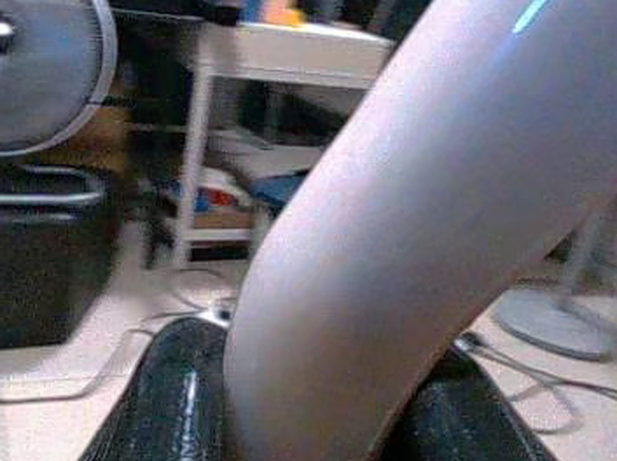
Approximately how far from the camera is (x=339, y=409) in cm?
7.0

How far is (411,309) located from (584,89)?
2.4 centimetres

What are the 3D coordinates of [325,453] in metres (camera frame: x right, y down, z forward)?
(0.002, 0.023, 0.072)

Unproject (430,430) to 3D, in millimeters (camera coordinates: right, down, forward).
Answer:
(11, 19, 67)

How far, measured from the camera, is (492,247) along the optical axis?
0.220 feet

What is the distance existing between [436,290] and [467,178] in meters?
0.01

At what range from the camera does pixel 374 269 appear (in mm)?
67

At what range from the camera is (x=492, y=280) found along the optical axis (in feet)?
0.23

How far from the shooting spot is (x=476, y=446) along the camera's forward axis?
0.212 ft

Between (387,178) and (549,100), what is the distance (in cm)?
1.5

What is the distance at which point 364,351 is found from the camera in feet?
0.22

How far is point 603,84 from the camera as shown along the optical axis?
0.213 ft

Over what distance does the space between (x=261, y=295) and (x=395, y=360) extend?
1.5 centimetres

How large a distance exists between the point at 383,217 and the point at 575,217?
0.062 feet

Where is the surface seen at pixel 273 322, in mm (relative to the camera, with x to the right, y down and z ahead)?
(-4, 9, 70)

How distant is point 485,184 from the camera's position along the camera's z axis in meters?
0.07

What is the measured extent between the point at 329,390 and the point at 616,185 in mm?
33

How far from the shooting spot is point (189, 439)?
6.2 cm
